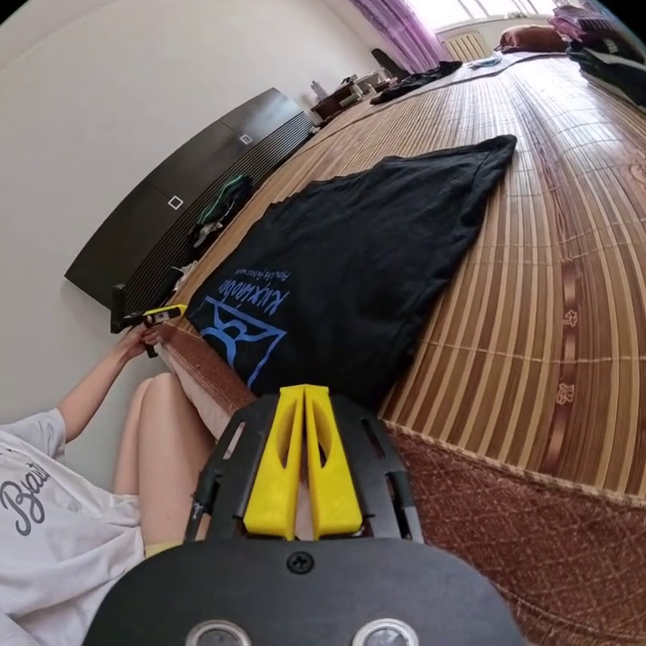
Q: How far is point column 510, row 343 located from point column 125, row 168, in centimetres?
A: 246.7cm
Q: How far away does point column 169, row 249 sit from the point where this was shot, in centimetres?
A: 167.0cm
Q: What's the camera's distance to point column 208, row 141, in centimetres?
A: 179.0cm
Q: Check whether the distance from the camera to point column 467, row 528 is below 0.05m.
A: nope
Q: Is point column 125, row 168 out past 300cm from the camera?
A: nope
